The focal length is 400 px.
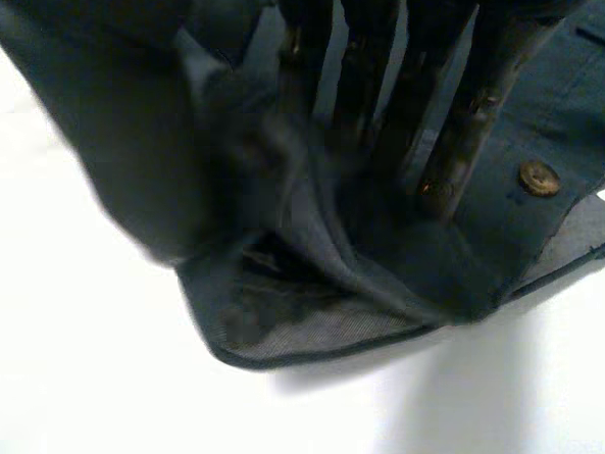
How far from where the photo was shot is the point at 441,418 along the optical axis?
13.9 centimetres

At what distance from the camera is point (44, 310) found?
184mm

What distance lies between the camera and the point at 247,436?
14.4cm

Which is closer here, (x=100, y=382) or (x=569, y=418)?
(x=569, y=418)

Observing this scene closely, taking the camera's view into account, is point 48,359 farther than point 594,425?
Yes

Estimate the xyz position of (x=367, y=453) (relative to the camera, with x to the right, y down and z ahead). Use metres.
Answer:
(0.022, 0.077, 0.136)

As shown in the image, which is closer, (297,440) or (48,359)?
(297,440)

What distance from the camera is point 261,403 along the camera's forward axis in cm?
15.0

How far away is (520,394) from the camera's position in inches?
5.51

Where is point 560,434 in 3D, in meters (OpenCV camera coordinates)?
(0.085, 0.069, 0.132)

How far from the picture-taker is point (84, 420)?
154mm

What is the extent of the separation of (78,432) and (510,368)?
16.4 centimetres

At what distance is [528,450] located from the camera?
13.0 centimetres

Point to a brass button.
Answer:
[540, 177]

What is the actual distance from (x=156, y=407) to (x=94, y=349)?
0.04 m

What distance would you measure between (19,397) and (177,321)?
0.223 feet

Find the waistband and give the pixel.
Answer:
(440,248)

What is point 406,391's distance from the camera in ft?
0.48

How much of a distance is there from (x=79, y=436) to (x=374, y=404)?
0.367ft
